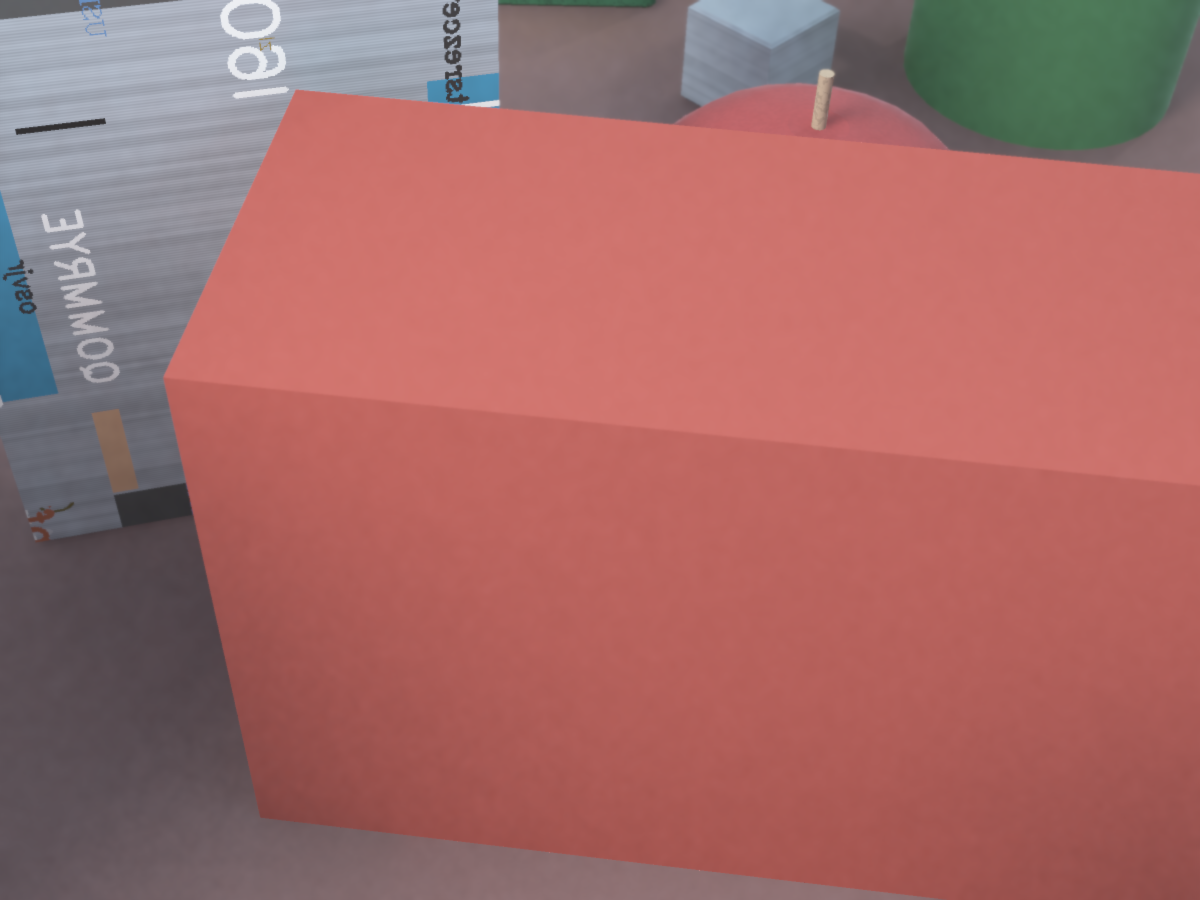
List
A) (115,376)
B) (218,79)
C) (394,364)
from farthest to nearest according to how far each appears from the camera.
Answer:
(115,376) → (218,79) → (394,364)

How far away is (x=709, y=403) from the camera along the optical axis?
179mm

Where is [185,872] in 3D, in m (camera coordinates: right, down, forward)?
(-0.063, 0.064, 0.238)

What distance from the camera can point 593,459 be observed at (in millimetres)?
180

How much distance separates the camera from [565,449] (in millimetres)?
180

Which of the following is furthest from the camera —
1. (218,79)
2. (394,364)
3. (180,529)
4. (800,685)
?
(180,529)

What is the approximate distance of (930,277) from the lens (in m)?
0.197

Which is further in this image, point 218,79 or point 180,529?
point 180,529

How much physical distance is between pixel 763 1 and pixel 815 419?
0.737 feet

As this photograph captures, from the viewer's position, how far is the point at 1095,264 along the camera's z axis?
0.655 ft

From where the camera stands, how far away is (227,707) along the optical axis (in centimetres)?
25.9

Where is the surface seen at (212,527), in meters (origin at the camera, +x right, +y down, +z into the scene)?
(-0.048, 0.010, 0.197)

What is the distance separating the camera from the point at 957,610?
192 millimetres

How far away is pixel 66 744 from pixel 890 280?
15.1 centimetres

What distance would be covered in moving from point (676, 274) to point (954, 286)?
35 mm

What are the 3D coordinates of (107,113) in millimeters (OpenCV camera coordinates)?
(-71, -49, 227)

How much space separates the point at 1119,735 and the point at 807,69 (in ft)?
0.713

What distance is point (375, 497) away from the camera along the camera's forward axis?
189 mm

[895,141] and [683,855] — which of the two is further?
[895,141]

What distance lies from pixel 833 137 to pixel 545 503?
0.351 ft

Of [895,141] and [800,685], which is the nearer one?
[800,685]

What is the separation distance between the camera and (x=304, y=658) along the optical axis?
0.702 ft
